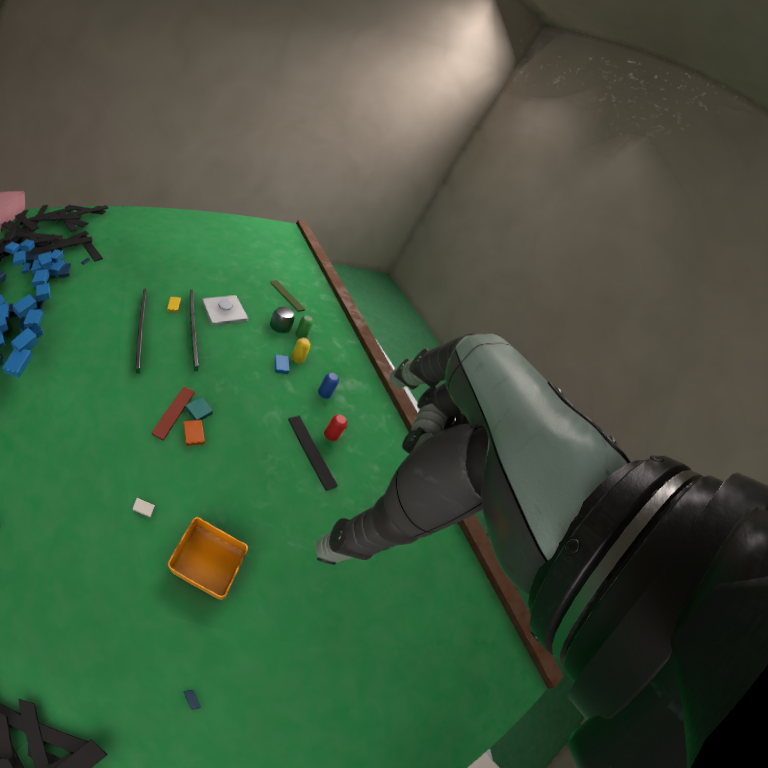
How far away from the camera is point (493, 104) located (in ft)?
7.24

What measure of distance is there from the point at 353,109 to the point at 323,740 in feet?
10.29

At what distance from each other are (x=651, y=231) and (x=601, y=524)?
234.9 cm

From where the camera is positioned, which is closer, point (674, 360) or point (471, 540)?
point (471, 540)

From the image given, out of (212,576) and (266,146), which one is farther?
(266,146)

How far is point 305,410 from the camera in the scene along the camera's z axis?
2.728 feet

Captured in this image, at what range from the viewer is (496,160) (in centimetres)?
231.0

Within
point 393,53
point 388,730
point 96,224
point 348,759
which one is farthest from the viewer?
point 393,53

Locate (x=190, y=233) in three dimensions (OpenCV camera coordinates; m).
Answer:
(-0.779, -0.606, 1.109)

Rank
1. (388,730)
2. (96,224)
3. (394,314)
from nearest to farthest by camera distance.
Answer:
(388,730), (96,224), (394,314)

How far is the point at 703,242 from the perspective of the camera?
1.20 m

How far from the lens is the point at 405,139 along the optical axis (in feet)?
7.61

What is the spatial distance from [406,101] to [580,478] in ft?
9.85

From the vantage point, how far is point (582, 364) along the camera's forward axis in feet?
6.44

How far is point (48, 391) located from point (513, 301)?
2634 mm

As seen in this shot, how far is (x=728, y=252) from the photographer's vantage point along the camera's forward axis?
1.08m

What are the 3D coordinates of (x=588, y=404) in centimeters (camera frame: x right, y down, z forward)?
(134.7, 13.5, 193.8)

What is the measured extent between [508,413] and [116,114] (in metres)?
2.72

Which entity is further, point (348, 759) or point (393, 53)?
point (393, 53)

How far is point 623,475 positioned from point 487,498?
0.04 m

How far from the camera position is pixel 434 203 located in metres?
2.92

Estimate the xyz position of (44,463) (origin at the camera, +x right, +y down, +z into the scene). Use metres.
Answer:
(-0.667, 0.156, 0.407)

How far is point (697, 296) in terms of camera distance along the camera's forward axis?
1295 millimetres
